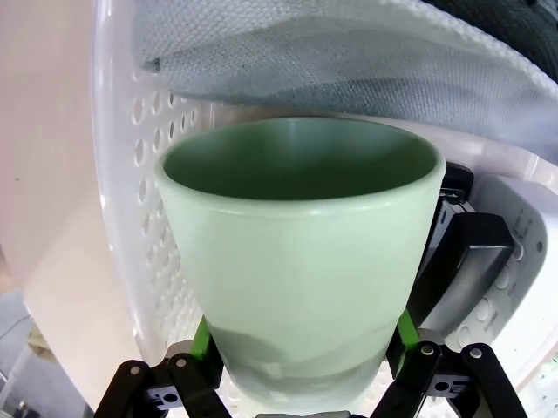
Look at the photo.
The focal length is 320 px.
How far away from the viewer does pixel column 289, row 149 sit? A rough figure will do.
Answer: It's 136 mm away.
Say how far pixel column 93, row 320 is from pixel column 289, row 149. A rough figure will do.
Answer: Straight line: 217 mm.
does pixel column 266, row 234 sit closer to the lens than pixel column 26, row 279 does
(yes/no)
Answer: Yes
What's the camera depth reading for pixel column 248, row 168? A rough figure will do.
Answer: Pixel column 248, row 168 sits about 134 mm away.
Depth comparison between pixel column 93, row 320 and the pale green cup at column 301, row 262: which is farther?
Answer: The more distant is pixel column 93, row 320.
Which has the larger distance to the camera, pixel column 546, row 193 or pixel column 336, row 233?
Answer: Pixel column 546, row 193 is the more distant one.
